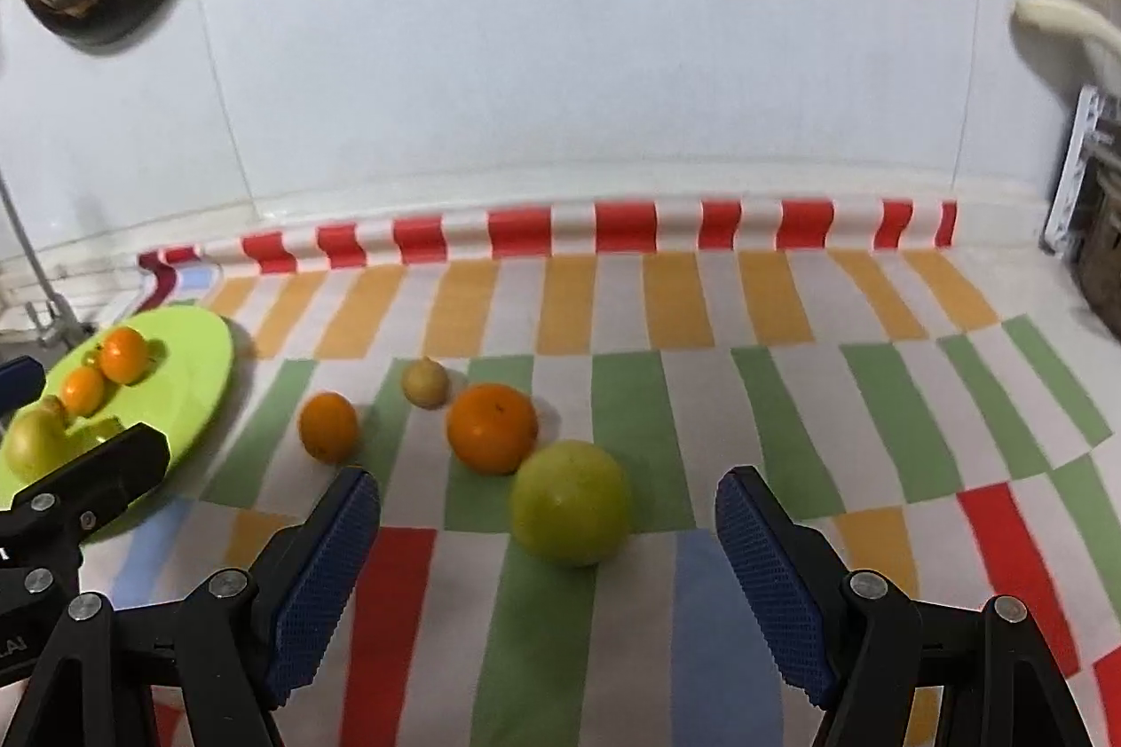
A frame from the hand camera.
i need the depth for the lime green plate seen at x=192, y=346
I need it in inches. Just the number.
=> 13.0
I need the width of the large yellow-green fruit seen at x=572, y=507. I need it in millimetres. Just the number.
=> 45
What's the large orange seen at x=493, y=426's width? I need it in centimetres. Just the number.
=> 4.1
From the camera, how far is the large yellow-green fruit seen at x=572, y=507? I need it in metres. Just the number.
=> 0.188
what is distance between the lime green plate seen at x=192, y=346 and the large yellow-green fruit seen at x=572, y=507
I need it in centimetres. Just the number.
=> 30.0
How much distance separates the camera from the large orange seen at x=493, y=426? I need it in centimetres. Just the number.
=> 23.1
